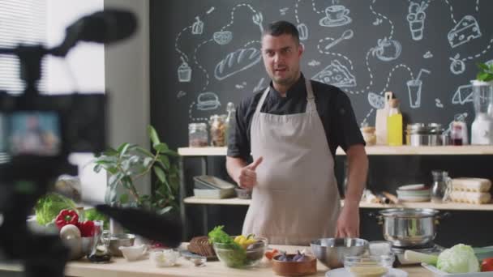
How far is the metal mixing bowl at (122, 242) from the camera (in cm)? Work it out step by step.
Edge pixels: (108, 244), (133, 244)
Physical span ≈ 10.0 cm
Span in the image = 133 - 108 = 25 px
Focal length ≈ 580 px
Depth = focal length × physical span / span in the image = 580 × 10.0 / 25 = 232.0 cm
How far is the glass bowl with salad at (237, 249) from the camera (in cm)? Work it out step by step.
Edge pixels: (208, 237), (264, 254)
Physical span ≈ 20.9 cm
Span in the image = √((264 - 208)² + (254 - 237)²) = 59 px
Depth = focal length × physical span / span in the image = 580 × 20.9 / 59 = 205.5 cm
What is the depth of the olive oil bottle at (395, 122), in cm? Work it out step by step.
Edge pixels: (394, 98), (395, 146)
Physical span ≈ 32.6 cm
Span in the image = √((395 - 394)² + (146 - 98)²) = 48 px
Depth = focal length × physical span / span in the image = 580 × 32.6 / 48 = 393.9 cm
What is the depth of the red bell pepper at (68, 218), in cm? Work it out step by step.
Edge pixels: (54, 219), (78, 219)
Physical span ≈ 9.3 cm
Span in the image = 78 - 54 = 24 px
Depth = focal length × physical span / span in the image = 580 × 9.3 / 24 = 224.8 cm
